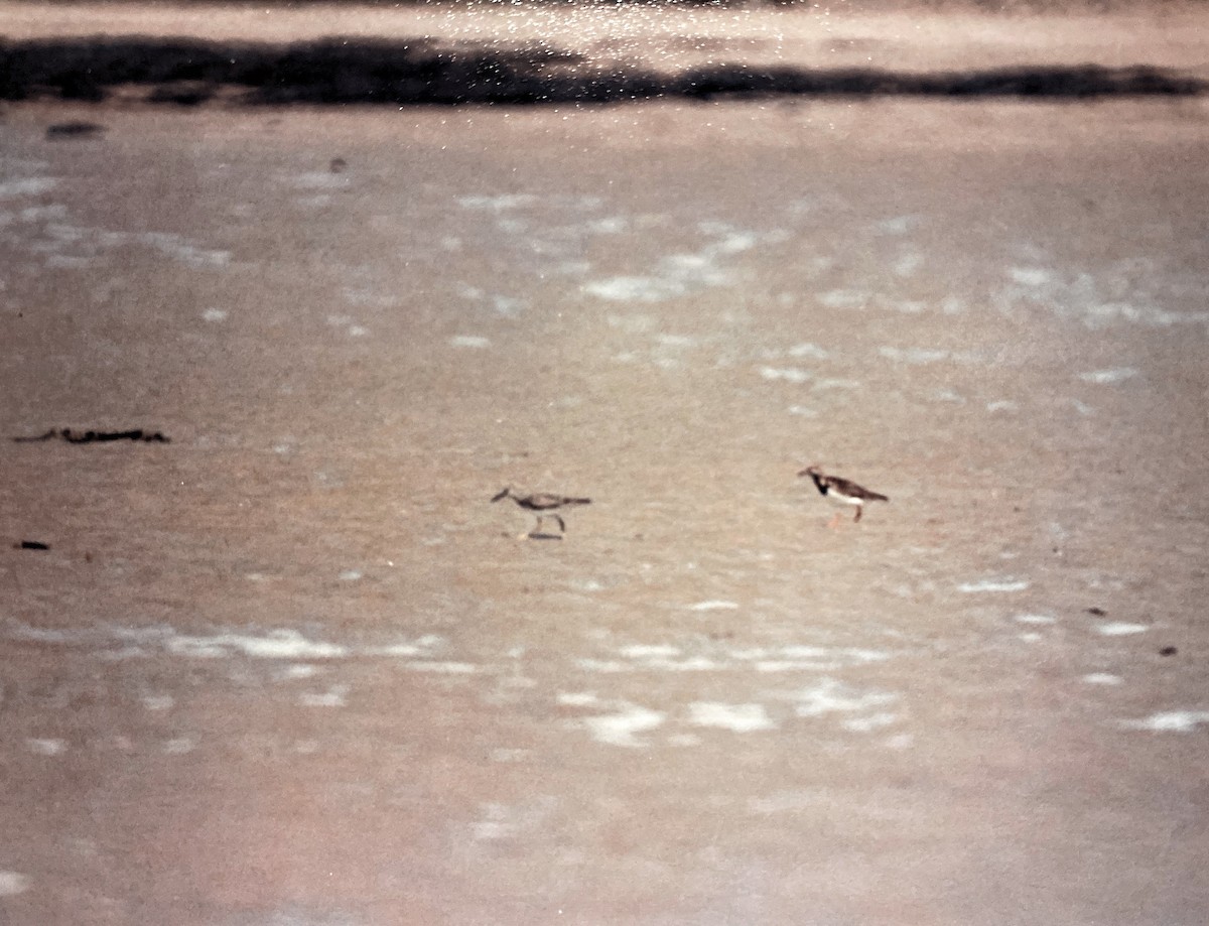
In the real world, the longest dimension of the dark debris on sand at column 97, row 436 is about 0.37 m.
